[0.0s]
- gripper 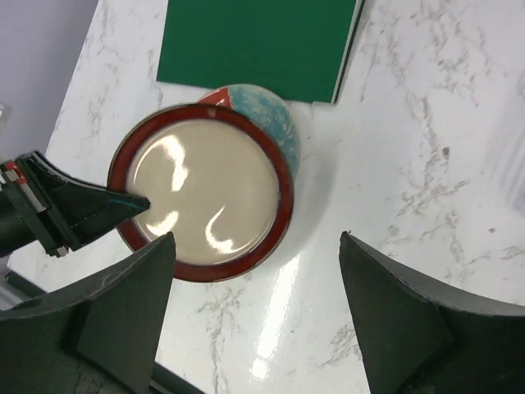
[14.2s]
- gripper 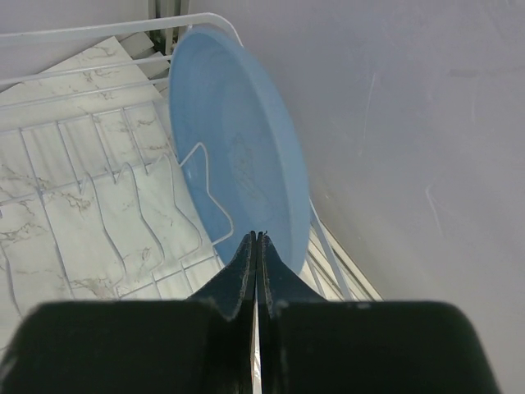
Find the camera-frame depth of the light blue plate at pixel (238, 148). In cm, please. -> 24.4 cm
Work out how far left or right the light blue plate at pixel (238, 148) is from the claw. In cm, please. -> left: 1.5 cm
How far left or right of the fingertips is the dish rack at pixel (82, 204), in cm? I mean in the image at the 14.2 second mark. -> left: 16.6 cm
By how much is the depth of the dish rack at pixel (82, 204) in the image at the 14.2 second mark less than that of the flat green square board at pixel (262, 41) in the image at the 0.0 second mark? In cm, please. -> 16.3 cm
